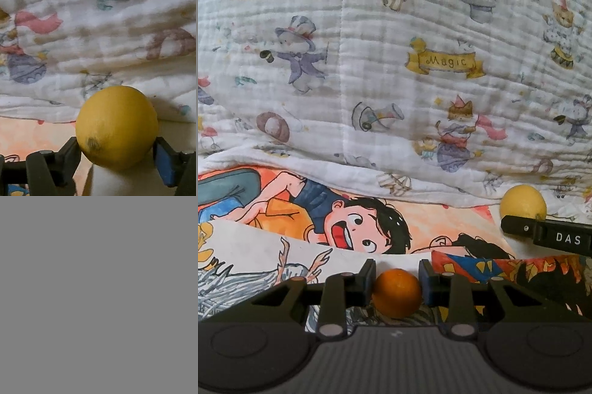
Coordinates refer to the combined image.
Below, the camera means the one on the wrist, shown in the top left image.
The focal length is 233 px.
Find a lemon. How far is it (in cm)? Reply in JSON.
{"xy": [117, 127], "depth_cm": 12.0}
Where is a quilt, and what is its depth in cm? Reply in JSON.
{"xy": [146, 3], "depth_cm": 14.1}
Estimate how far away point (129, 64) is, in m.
0.176
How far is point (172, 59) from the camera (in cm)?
16.5
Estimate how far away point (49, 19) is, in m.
0.163
